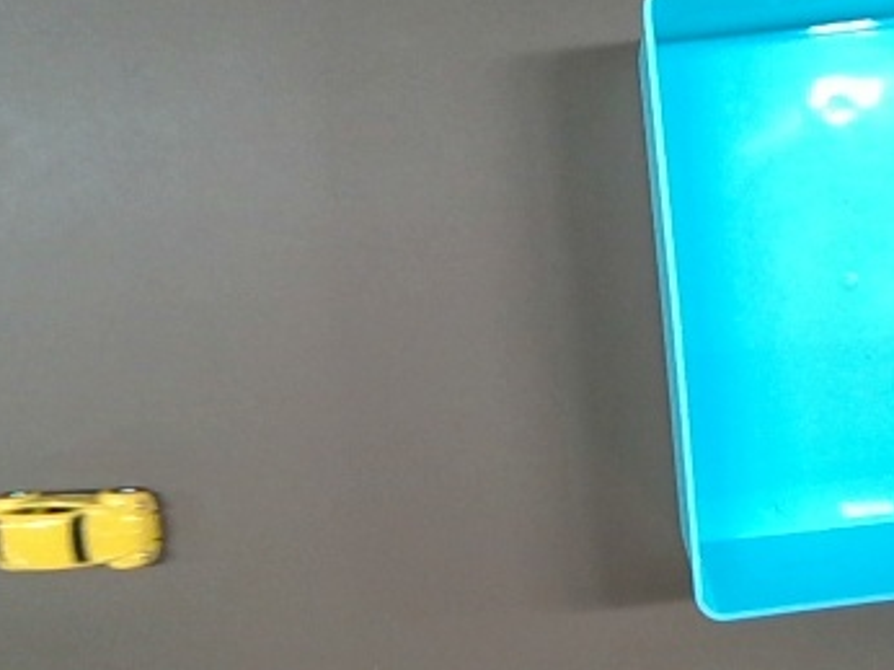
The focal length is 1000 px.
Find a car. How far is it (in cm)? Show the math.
Position in the image: (65, 531)
Opposite edges: (68, 493), (70, 571)
Size in pixels = √((70 − 68)² + (571 − 493)²) = 78 px
Actual size ≈ 4.7 cm
Distance from the camera = focal length × actual size ÷ size in pixels = 1000 × 4.7 ÷ 78 = 60.3 cm
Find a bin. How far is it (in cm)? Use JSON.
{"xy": [892, 275], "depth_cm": 59.0}
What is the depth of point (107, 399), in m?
0.603
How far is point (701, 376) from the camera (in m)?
0.600
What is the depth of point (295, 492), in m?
0.611
